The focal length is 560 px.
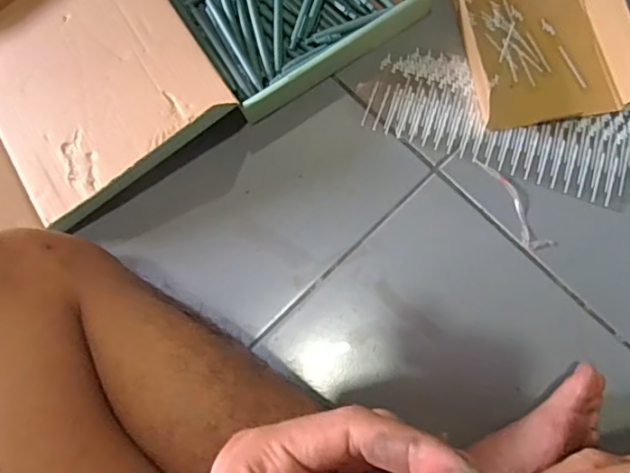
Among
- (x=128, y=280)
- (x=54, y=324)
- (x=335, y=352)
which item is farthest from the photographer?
(x=335, y=352)

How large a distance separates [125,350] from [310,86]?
0.35m

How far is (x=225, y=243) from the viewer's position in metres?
0.61

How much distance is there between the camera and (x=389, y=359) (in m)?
0.57

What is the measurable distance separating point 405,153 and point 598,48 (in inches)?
9.95

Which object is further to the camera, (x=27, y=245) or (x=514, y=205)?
(x=514, y=205)

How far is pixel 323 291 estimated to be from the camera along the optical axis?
592mm

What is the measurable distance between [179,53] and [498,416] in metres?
0.49

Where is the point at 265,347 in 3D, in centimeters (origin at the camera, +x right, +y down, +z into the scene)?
(-4.8, 10.6, 58.5)

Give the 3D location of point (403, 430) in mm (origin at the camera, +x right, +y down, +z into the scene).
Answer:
(31, 65, 206)

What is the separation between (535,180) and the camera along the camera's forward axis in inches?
23.22

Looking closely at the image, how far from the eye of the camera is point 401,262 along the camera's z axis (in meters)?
0.59

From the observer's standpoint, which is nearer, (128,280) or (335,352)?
(128,280)

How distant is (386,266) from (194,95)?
0.894 ft

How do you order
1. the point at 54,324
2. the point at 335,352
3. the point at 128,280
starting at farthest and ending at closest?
the point at 335,352 > the point at 128,280 > the point at 54,324

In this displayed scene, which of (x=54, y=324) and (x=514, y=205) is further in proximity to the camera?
(x=514, y=205)

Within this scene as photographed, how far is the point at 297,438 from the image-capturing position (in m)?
0.21

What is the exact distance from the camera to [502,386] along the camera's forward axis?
55.9cm

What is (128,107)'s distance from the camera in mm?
604

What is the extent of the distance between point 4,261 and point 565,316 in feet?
1.60

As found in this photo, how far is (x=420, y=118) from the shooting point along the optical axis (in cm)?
61.3

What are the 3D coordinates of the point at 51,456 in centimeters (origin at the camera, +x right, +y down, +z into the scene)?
(-17.0, 13.9, 39.7)

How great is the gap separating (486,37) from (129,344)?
1.608 feet
